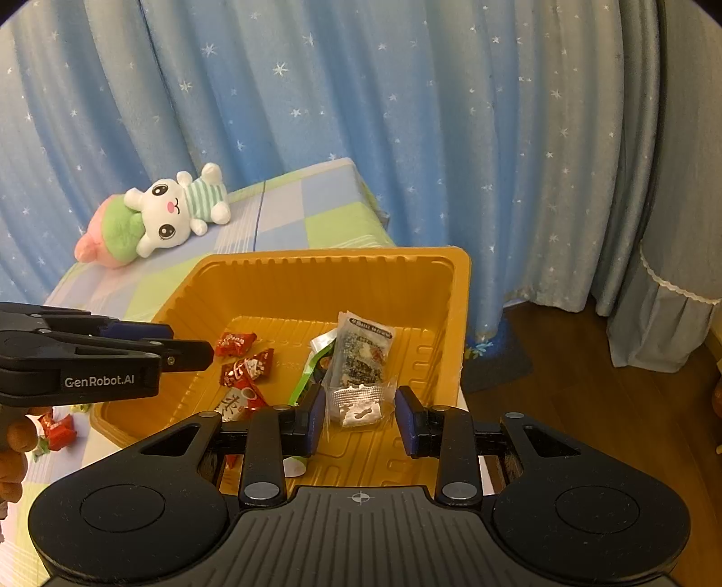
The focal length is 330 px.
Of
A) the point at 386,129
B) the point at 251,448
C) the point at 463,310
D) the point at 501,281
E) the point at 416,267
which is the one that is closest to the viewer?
the point at 251,448

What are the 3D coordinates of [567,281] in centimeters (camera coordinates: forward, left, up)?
(106.2, -76.2, 11.5)

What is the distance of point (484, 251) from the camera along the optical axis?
2.844ft

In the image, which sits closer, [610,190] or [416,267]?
[416,267]

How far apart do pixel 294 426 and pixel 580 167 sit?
106.8cm

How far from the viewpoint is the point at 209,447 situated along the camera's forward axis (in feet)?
0.24

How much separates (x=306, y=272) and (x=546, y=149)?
88.8 centimetres

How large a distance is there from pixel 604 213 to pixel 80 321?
118.9 centimetres

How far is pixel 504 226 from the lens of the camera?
0.89 m

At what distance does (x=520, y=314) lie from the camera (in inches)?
47.25

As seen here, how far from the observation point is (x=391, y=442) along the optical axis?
223 millimetres

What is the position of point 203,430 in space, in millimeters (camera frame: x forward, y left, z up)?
(79, 41, -31)

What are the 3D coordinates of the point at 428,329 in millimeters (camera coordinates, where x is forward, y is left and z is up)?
(283, -60, -14)

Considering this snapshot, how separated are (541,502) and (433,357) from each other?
0.699ft

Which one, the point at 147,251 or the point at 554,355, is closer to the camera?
the point at 147,251

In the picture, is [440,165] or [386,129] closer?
[386,129]

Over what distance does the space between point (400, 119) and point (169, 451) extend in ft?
2.64

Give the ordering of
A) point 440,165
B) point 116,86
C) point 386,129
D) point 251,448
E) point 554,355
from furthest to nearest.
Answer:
point 554,355 → point 440,165 → point 386,129 → point 116,86 → point 251,448

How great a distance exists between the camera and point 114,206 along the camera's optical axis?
47.6 cm

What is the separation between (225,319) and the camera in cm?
34.9

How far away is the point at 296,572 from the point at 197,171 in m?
0.79

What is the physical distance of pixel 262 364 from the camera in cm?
28.1

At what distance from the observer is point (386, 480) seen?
7.98 inches
